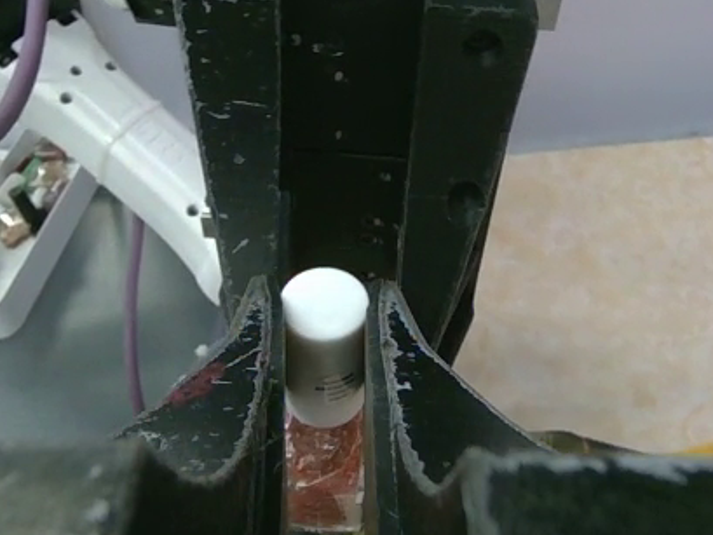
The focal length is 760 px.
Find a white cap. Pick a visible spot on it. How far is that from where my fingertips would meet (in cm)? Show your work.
Where the fingertips would meet: at (335, 297), depth ≈ 14.9 cm
White cap: at (326, 300), depth ≈ 12.6 cm
Forward = object depth - fingertip depth = 12.6 - 14.9 = -2.3 cm
Right of the fingertips ≈ -0.1 cm
Down from the fingertips ≈ -0.3 cm
Distance = sqrt(forward^2 + right^2 + down^2) = sqrt((-2.3)^2 + (-0.1)^2 + (-0.3)^2) = 2.3 cm
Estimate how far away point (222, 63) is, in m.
0.153
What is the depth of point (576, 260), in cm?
58.9
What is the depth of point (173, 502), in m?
0.038
